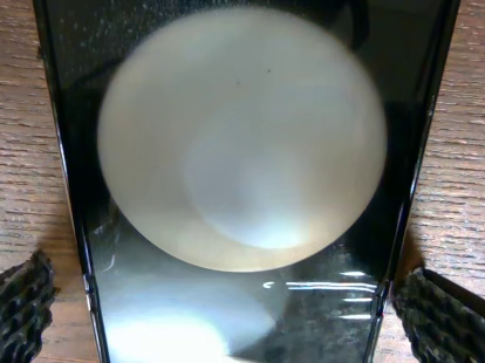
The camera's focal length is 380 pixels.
**Question:** how much left or right till im lined up with the phone located at <178, 312>
In centimetres, please.
**Answer:** left by 1.4 centimeters

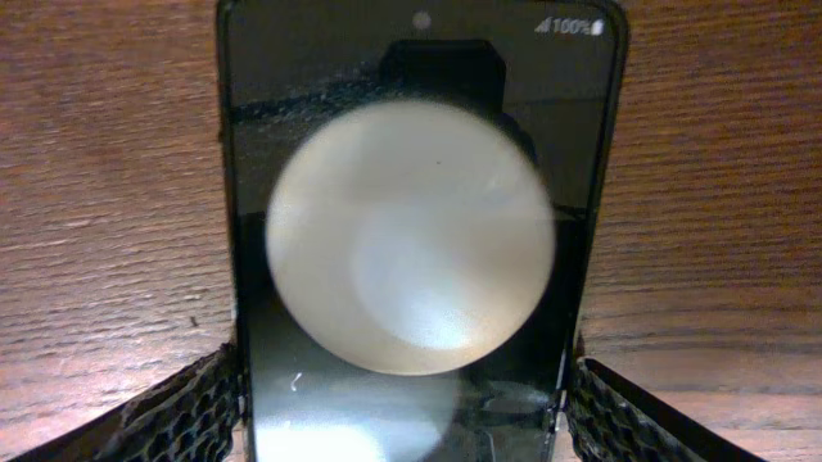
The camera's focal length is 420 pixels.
**Question:** how much left or right till im lined up with the phone located at <518, 62>
In centimetres, please.
**Answer:** right by 2.1 centimeters

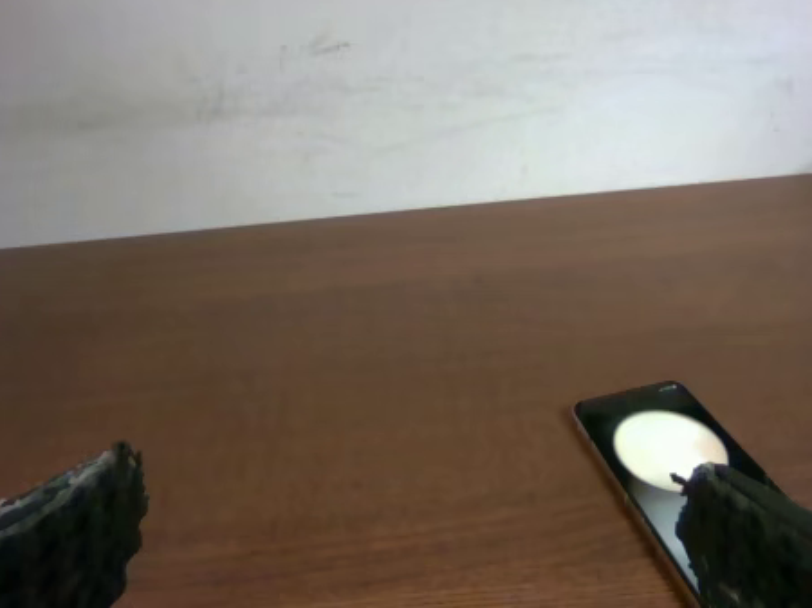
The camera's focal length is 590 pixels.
**Question:** how much left or right till im lined up with the phone located at <630, 417>
In centimetres, please.
**Answer:** right by 11.8 centimeters

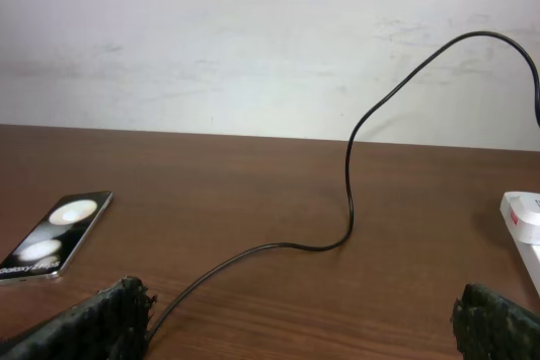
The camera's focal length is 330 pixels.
**Question:** how much left or right till im lined up with the phone located at <41, 257>
In centimetres, please.
**Answer:** left by 29.7 centimeters

